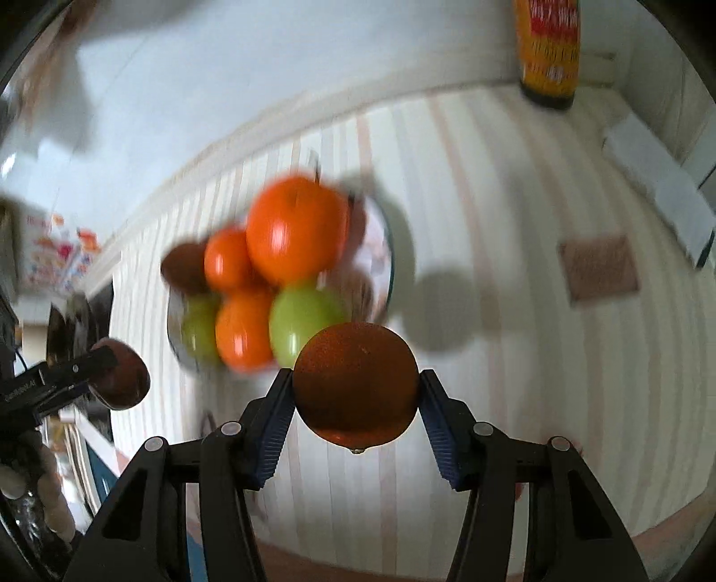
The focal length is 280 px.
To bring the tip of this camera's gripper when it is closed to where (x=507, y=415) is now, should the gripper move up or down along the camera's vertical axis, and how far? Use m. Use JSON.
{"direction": "down", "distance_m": 0.039}

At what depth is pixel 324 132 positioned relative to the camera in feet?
0.889

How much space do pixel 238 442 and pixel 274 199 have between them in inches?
5.69

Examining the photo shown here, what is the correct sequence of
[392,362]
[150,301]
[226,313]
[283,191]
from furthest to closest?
1. [150,301]
2. [226,313]
3. [283,191]
4. [392,362]

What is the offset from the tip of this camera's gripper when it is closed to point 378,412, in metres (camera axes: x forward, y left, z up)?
(-0.032, -0.007, -0.004)

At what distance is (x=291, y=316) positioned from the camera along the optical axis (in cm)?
15.9

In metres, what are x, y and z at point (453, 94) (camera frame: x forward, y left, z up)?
(0.217, -0.103, 0.221)

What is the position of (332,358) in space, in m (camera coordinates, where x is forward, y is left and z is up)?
(0.103, 0.009, -0.020)

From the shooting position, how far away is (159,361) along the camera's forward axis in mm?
318

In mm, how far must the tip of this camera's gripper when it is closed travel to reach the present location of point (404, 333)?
76

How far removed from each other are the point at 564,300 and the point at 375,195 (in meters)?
0.175

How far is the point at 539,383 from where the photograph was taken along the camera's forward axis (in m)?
0.152

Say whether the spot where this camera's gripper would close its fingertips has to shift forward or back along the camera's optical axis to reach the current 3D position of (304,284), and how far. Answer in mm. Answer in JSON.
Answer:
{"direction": "forward", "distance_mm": 46}

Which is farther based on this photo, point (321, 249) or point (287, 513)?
point (287, 513)

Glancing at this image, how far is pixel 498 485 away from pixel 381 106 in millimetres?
328

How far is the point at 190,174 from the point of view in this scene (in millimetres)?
322

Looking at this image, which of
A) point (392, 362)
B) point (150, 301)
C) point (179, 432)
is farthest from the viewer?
point (150, 301)

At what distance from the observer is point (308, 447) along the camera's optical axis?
20.7cm

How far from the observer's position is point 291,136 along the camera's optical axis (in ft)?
0.953

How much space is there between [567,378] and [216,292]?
283 mm

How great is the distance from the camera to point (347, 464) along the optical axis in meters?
0.192

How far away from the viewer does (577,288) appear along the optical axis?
0.151 metres

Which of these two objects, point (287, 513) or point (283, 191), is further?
point (287, 513)

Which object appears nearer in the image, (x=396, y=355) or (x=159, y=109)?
(x=396, y=355)

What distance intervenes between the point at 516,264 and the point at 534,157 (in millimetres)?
106

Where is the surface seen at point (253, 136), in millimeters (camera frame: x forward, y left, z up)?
(281, 128, 207)

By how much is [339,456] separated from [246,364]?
4.02 inches
